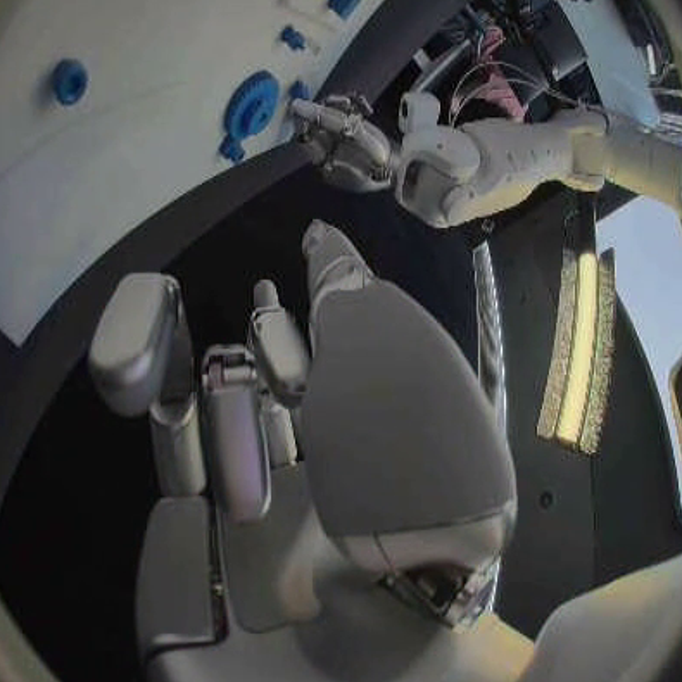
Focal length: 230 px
Estimate the camera's range to the spot at pixel 151,152. (Unit: millimetres) Number only.
108
Seen from the camera, which is farther off, the spot at pixel 201,114 or the spot at pixel 209,204?
spot at pixel 209,204
Let me check the distance from the spot at pixel 208,175 to the spot at pixel 201,114. (Unit: millimetres) Number only.
79
How much farther from the camera is the spot at pixel 208,175 than the spot at pixel 149,170 in millimetres? Number only.
79
the depth at the spot at pixel 282,137 in millimetres? Number only.
287
